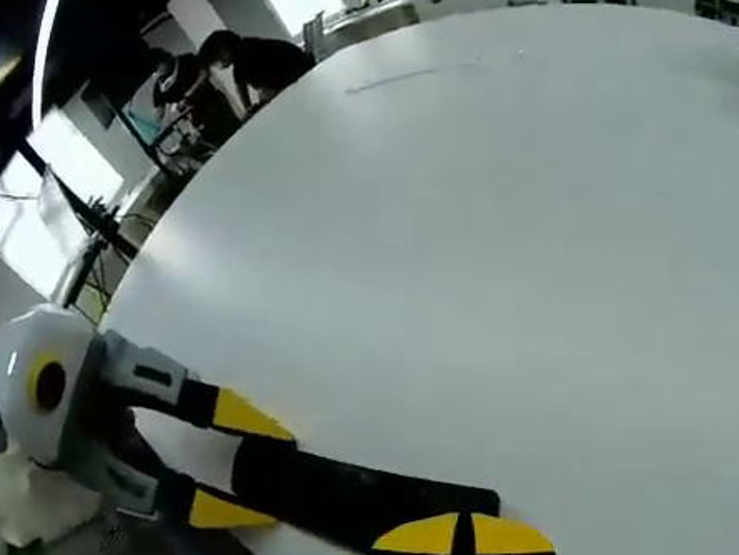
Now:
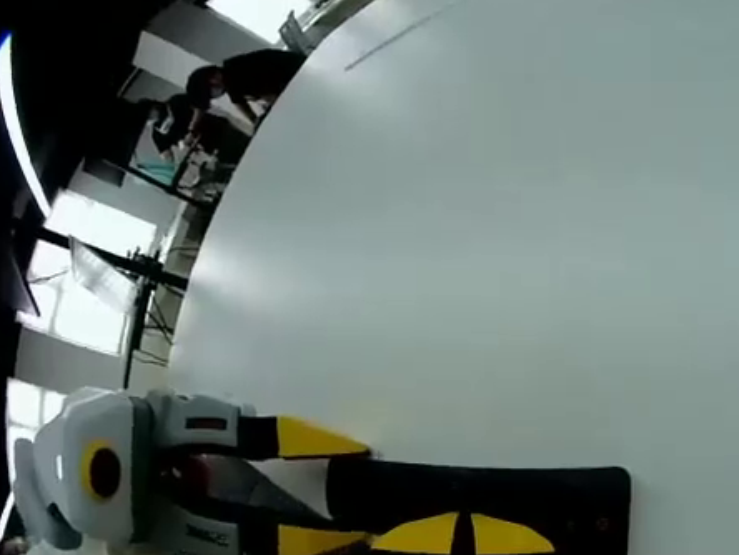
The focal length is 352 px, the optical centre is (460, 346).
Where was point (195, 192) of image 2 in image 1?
[169, 160]
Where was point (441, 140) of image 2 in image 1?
[413, 188]
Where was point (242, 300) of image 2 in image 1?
[188, 284]
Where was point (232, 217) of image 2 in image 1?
[199, 199]
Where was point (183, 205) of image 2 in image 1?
[155, 170]
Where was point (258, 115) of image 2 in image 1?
[253, 105]
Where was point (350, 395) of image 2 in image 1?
[272, 402]
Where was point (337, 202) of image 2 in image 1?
[302, 217]
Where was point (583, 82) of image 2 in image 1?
[555, 167]
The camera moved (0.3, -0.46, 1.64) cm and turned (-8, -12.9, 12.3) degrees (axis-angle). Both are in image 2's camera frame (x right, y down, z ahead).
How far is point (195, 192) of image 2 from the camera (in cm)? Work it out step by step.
Match in image 1: (169, 160)
Lens distortion: too large to triangulate
Depth: about 145.1 cm
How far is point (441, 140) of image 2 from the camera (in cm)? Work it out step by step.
Match in image 1: (413, 188)
Lens distortion: too large to triangulate
Depth: about 21.8 cm
